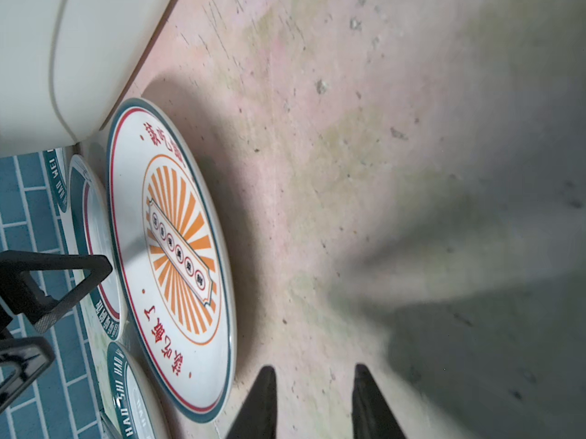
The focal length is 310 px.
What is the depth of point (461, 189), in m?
0.077
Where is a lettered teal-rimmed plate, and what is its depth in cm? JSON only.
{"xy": [170, 251], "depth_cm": 20.6}
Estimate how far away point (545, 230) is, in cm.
6.7
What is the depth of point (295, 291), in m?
0.129
